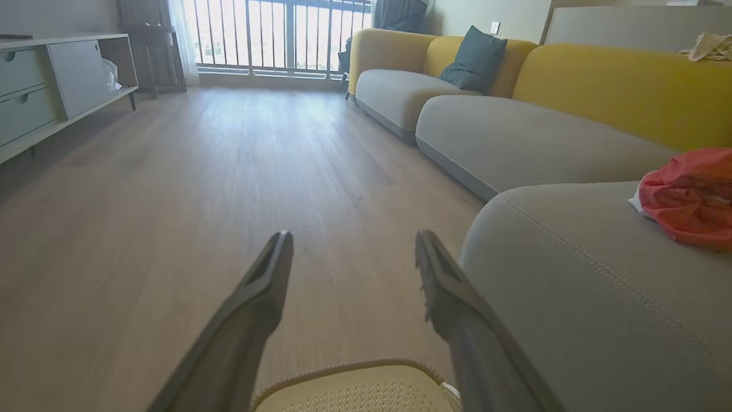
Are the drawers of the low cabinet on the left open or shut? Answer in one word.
Shut
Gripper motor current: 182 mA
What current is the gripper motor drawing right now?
182 mA
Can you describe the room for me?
It is a living room with a pale wood-look floor and a long grey and yellow sofa along the right side. A low cabinet on legs stands on the left, and a bright window with vertical bars is at the far end. Two dark gripper fingers reach in from the bottom of the view.
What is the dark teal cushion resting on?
The dark teal cushion is resting on the sofa, against its backrest.
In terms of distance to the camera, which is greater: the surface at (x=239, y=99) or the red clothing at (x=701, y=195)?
the surface at (x=239, y=99)
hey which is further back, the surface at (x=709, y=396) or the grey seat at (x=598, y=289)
the grey seat at (x=598, y=289)
